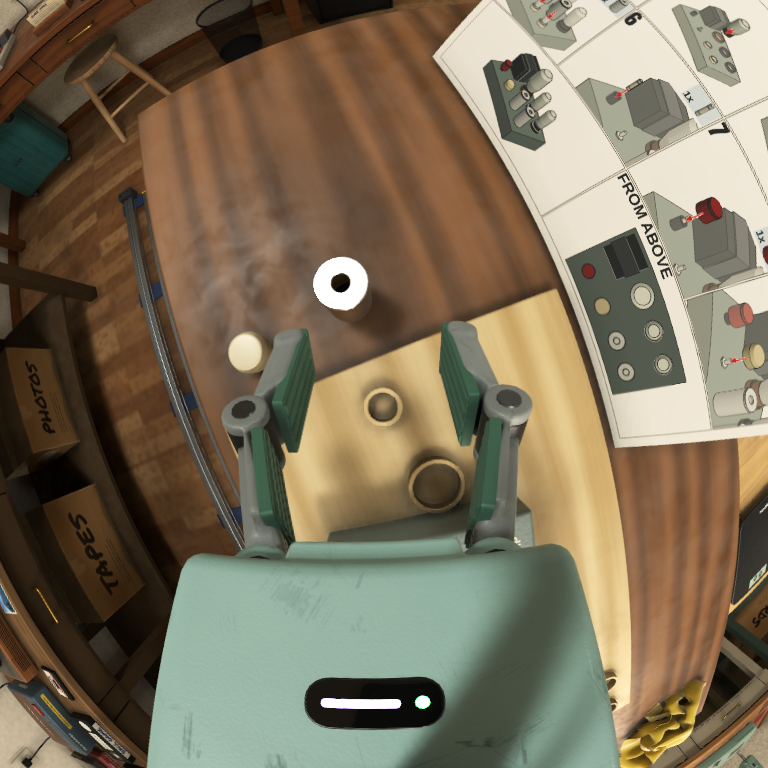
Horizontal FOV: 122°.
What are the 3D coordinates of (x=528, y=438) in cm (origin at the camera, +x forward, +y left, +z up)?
(26.4, -11.3, -4.3)

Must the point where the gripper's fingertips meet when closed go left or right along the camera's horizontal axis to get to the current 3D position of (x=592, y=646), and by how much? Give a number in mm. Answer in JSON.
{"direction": "right", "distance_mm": 35}

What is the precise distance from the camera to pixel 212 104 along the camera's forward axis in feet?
0.86

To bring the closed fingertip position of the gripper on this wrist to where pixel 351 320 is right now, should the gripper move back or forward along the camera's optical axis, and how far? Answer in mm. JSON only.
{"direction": "forward", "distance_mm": 128}

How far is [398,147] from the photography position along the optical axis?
0.27 metres

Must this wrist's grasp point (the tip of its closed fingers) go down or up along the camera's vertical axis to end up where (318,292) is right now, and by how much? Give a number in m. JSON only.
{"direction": "up", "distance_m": 0.050}

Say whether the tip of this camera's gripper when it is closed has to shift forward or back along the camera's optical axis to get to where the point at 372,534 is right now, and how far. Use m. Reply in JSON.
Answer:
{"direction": "forward", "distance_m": 0.111}

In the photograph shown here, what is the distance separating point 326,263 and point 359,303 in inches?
1.30

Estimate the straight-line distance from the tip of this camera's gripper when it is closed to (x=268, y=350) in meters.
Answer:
0.15

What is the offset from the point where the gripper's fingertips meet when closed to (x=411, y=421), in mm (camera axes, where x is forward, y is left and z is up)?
(128, -23, -34)

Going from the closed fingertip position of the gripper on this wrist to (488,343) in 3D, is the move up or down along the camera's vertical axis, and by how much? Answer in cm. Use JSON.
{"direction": "up", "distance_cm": 2.4}

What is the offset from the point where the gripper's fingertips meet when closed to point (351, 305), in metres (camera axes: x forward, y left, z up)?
(0.078, 0.017, 0.042)

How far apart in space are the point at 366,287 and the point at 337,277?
0.151 ft

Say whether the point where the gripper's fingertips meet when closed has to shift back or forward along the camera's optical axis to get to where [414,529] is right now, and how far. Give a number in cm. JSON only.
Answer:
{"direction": "forward", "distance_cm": 10.4}

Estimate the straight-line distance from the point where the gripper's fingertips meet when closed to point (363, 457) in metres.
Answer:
0.14

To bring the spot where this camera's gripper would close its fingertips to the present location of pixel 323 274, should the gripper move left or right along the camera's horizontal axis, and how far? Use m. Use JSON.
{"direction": "left", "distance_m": 0.035}

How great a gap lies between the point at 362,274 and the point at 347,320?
55 mm

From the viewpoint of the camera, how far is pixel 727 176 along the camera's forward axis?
0.12m

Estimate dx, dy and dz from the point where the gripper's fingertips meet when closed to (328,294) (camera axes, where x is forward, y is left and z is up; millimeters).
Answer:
(78, 31, 49)

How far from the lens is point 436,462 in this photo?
0.25 m
